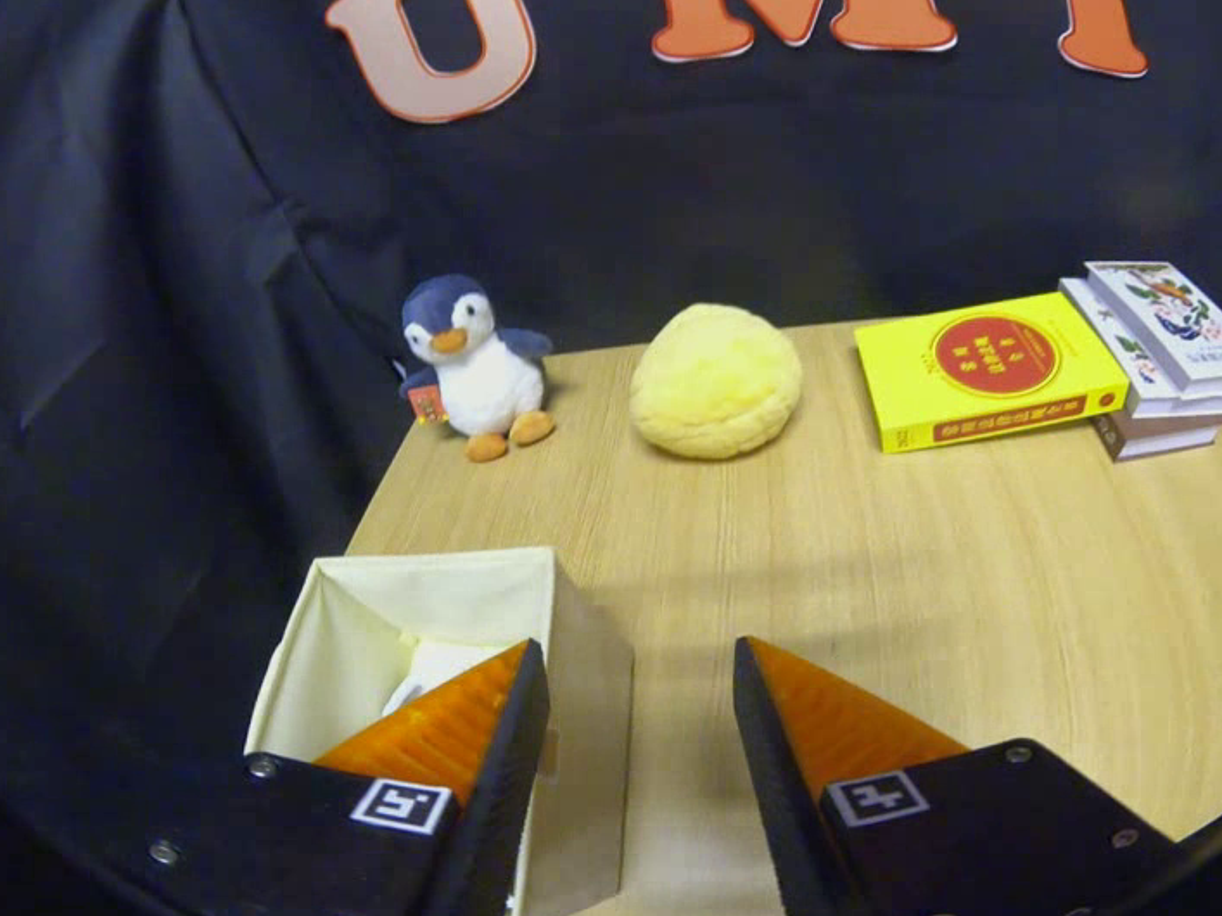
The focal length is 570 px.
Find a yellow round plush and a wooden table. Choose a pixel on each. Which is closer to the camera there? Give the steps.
Yellow round plush: pixel (716, 381), depth ≈ 49.5 cm
Wooden table: pixel (979, 588), depth ≈ 37.5 cm
Depths: 37.5 < 49.5
Closer to the camera: wooden table
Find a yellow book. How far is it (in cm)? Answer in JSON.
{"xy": [987, 372], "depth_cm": 47.7}
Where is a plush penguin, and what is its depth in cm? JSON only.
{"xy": [474, 367], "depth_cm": 59.4}
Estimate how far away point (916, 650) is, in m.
0.354
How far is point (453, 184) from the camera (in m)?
0.732
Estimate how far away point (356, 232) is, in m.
0.808
